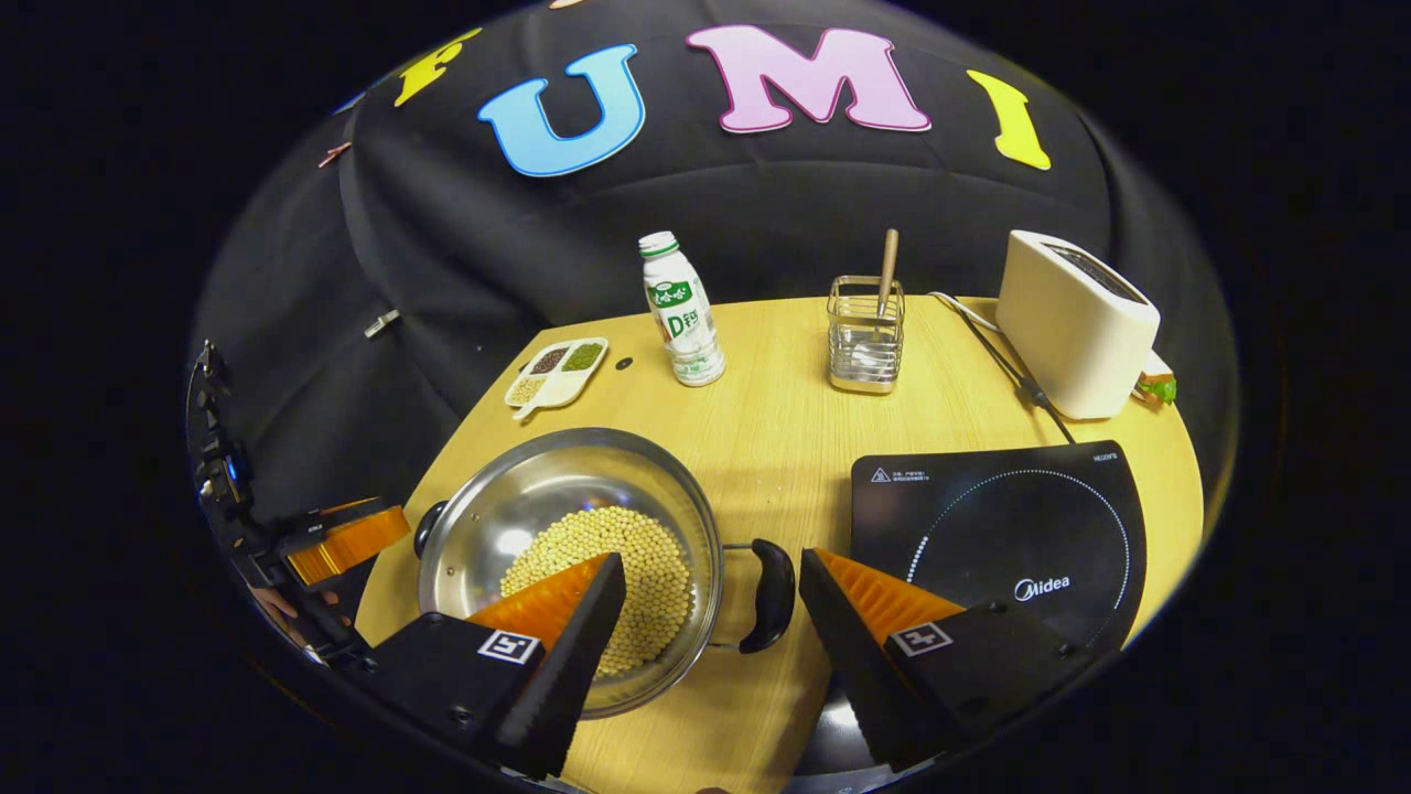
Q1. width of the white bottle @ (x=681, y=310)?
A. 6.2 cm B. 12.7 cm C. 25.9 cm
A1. A

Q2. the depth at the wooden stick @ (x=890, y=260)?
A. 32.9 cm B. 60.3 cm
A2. A

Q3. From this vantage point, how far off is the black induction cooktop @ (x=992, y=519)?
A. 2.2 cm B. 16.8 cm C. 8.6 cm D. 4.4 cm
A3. B

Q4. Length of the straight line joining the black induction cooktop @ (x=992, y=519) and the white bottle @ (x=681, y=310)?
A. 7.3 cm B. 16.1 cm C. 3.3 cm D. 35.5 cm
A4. D

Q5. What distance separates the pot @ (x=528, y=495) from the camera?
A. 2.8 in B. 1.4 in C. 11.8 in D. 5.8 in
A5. C

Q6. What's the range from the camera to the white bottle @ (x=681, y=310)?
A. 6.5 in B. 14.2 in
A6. B

